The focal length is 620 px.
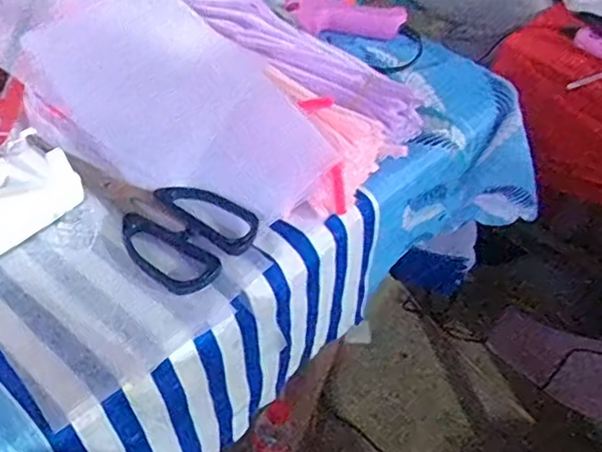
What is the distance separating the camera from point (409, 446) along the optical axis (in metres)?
1.11

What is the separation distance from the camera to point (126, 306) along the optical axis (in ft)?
1.12

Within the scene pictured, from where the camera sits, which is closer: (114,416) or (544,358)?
(114,416)

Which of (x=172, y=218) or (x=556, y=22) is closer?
(x=172, y=218)

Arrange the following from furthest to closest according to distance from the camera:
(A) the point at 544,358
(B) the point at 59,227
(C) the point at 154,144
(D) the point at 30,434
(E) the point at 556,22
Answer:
(A) the point at 544,358 → (E) the point at 556,22 → (C) the point at 154,144 → (B) the point at 59,227 → (D) the point at 30,434

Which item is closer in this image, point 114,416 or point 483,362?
point 114,416

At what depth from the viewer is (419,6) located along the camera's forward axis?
1374 millimetres

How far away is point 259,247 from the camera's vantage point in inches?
15.20

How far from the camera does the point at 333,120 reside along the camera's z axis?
1.354ft

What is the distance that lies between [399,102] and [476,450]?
0.88 metres

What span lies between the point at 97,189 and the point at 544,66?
0.94 meters

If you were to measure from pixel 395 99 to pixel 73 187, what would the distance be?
227 mm

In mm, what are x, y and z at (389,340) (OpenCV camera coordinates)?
(160, 214, 1214)

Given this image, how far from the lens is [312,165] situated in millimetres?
404

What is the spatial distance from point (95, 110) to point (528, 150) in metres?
0.38

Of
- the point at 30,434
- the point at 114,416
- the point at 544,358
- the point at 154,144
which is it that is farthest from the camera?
the point at 544,358

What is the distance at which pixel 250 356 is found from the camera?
396 mm

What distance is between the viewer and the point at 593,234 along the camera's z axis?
3.855ft

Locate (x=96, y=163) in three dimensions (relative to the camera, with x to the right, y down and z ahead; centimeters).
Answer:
(-14.2, -4.3, 41.8)

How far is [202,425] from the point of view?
0.39 meters

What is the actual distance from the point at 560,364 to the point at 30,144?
1.08m

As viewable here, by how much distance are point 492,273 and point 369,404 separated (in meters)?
0.38

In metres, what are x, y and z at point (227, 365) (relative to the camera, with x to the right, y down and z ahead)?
(-0.046, 0.085, 0.380)
